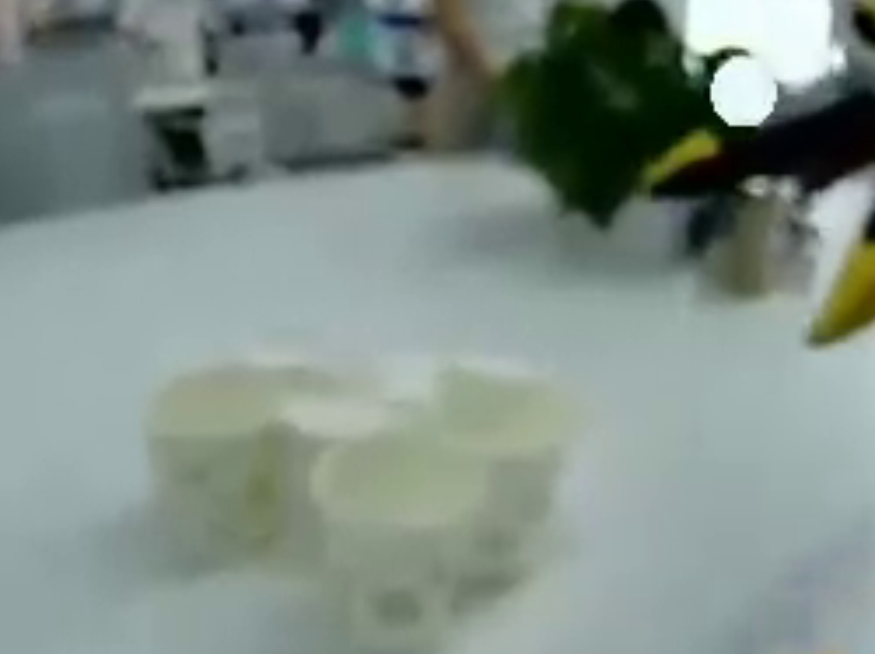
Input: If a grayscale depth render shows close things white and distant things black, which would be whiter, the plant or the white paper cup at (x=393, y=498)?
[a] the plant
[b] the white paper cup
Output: [b] the white paper cup
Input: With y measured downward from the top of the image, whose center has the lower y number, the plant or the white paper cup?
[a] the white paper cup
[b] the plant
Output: [b] the plant
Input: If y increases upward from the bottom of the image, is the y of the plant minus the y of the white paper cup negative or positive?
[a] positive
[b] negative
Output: [a] positive
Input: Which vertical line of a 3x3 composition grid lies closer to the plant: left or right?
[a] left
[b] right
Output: [b] right
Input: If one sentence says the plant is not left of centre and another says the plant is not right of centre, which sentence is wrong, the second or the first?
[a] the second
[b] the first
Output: [a] the second
